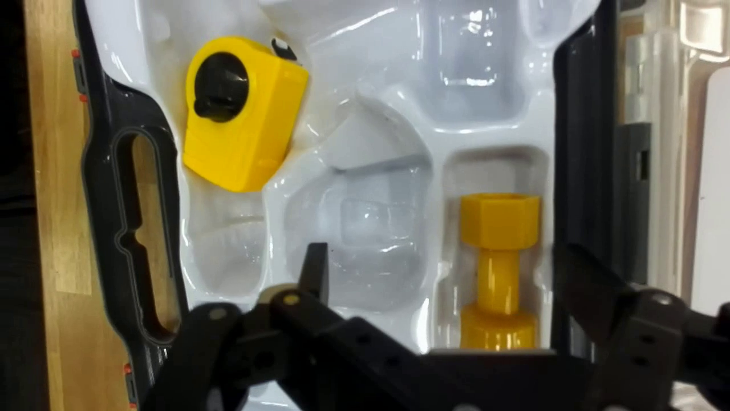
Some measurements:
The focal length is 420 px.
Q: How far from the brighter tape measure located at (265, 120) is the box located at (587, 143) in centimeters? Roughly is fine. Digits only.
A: 13
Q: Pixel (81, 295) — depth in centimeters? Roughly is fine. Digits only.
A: 26
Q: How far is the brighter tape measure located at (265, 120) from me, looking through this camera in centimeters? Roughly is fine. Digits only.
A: 16
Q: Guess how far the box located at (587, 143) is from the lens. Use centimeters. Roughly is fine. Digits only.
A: 16
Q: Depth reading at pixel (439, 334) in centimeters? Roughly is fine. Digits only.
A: 16
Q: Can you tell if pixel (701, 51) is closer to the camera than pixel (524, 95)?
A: No
